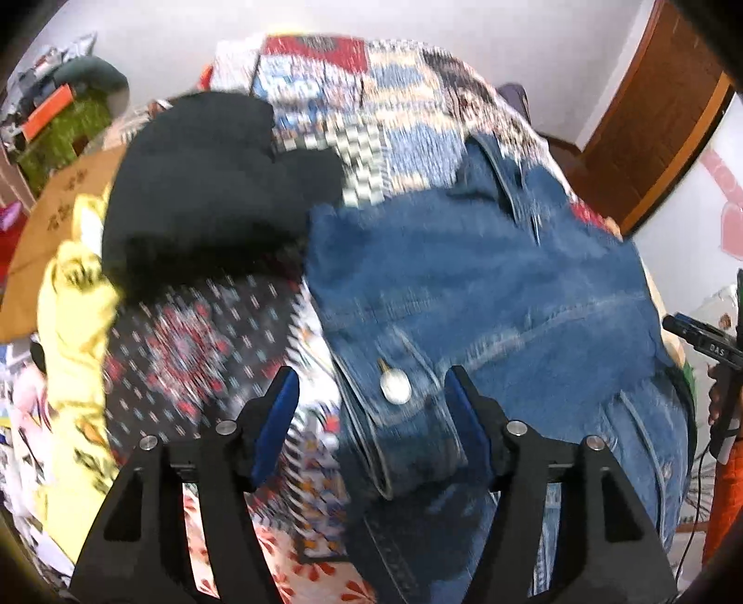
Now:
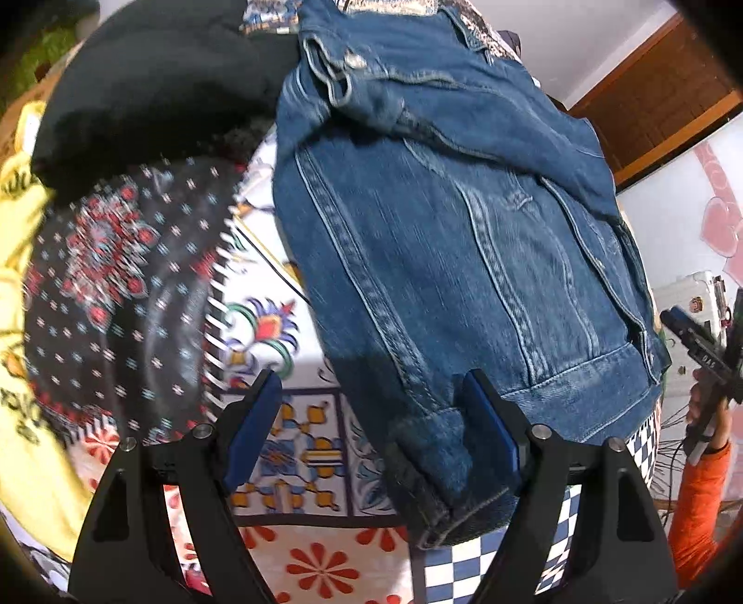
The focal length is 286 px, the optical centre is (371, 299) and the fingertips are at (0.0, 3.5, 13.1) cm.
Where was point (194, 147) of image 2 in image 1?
[251, 264]
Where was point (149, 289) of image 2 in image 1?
[229, 389]
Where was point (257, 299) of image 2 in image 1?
[324, 404]
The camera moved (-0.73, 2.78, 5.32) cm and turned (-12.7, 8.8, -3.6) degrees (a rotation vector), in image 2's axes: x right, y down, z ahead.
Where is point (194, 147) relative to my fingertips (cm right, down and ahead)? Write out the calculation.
Same point in image 1: (251, 264)
Lens distortion: too large to triangulate
Depth ≈ 17.3 cm
Right of the camera ≈ -14.3 cm
Down from the camera ≈ -12.3 cm
Offset = (right, down, depth) - fingertips = (-14.3, -12.3, 17.3) - (0.0, 3.5, 13.1) = (-14.3, -15.8, 4.2) cm
If I closed now, would that point be between the fingertips? no
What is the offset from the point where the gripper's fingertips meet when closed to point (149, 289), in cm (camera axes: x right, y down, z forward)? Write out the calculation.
Same point in image 1: (229, 389)
Lens distortion: too large to triangulate
Depth ≈ 14.4 cm
Right of the camera ≈ -14.4 cm
Down from the camera ≈ -0.6 cm
Offset = (right, down, depth) - fingertips = (-14.4, -0.6, 14.4) - (0.0, 3.5, 13.1) = (-14.4, -4.1, 1.3) cm
If I closed now, would that point be between the fingertips? no
